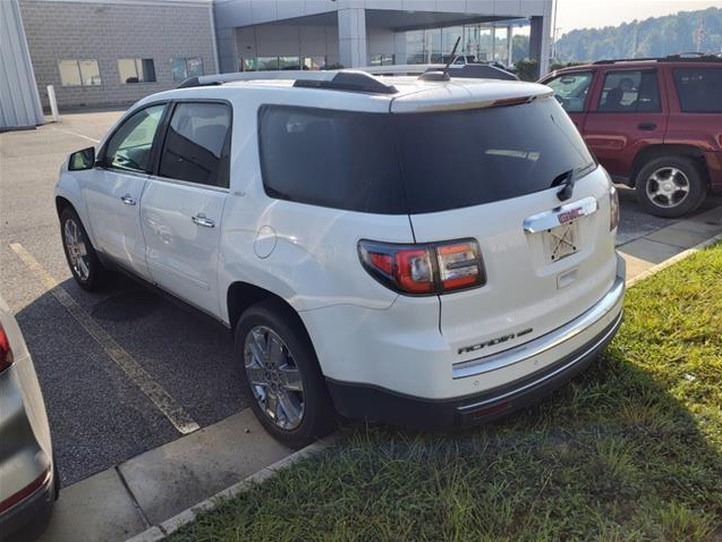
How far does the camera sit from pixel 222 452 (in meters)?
3.21

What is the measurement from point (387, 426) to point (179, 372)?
1582 millimetres

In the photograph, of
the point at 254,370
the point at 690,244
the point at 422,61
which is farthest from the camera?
the point at 422,61

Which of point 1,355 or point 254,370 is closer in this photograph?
point 1,355

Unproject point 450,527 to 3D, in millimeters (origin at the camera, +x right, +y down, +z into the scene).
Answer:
(366, 1049, 2486)

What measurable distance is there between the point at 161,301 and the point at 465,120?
11.5 feet

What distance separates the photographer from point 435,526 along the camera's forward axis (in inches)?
99.0

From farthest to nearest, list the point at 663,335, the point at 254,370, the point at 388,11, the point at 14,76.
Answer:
the point at 388,11, the point at 14,76, the point at 663,335, the point at 254,370

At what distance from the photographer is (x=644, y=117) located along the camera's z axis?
24.5ft

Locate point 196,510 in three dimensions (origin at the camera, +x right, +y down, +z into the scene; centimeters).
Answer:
(-72, 105, 266)

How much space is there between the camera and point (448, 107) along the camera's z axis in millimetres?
2650

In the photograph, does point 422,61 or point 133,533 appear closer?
point 133,533

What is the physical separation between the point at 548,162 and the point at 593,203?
31 cm

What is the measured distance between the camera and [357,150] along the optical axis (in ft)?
8.70

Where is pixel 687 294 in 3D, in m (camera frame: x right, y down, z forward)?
(2.49, 0.18, 4.65)

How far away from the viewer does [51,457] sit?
2.38m

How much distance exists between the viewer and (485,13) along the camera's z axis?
3284 cm

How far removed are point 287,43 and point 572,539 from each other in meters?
41.8

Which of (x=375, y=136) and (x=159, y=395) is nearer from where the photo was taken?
(x=375, y=136)

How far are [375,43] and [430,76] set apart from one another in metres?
43.3

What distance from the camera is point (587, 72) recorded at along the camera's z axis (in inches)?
320

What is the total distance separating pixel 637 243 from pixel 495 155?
14.8ft

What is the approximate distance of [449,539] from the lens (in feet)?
8.00
